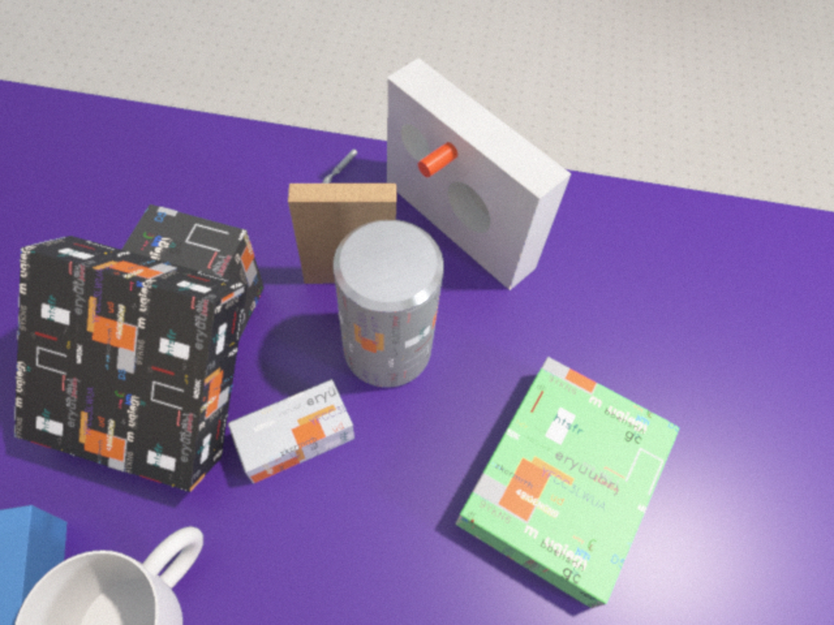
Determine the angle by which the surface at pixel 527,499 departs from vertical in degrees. ~90°
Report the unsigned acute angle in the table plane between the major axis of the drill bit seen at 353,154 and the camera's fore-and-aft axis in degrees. ~29°
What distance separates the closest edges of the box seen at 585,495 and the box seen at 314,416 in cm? ~9 centimetres
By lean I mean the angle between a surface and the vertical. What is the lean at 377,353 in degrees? ~0°
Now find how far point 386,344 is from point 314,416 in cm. ~7 centimetres
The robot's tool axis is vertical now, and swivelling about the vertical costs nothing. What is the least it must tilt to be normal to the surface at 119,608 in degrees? ~0°
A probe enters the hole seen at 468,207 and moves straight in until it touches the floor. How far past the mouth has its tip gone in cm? ~2 centimetres
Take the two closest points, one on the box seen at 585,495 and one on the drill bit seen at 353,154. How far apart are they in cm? ~24 centimetres
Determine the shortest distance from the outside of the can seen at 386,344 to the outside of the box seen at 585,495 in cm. ~7 centimetres
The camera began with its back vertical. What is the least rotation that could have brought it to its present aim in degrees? ~61°
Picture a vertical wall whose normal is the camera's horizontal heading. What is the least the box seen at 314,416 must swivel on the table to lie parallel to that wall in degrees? ~26°
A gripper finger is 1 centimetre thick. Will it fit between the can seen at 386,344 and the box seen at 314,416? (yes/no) Yes
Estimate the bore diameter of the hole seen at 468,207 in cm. ~5 centimetres
